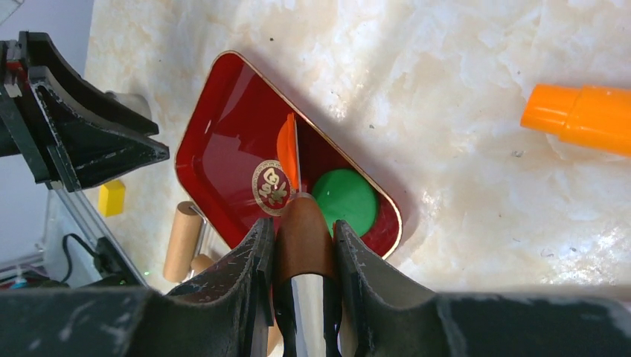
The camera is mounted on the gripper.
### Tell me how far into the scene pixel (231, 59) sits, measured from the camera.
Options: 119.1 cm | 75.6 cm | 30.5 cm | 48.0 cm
30.5 cm

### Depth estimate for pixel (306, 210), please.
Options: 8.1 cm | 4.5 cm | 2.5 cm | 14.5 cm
14.5 cm

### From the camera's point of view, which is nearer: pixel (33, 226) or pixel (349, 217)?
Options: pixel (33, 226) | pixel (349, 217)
pixel (349, 217)

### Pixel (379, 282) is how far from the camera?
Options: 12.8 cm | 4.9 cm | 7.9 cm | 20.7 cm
7.9 cm

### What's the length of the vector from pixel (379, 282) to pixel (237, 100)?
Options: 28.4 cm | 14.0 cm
28.4 cm

